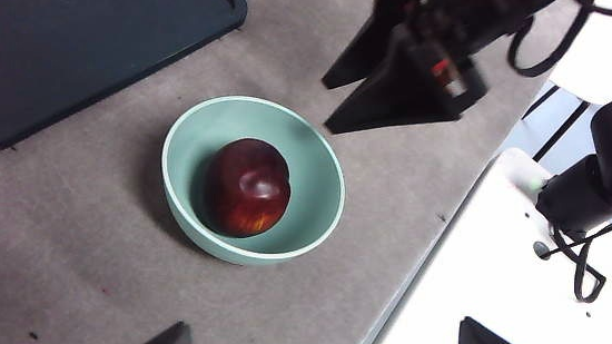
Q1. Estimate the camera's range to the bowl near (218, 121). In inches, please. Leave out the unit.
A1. 14

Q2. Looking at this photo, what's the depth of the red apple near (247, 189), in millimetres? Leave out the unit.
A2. 316

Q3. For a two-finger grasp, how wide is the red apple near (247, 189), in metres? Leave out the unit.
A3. 0.06

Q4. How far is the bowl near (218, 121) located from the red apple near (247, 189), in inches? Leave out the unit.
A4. 3

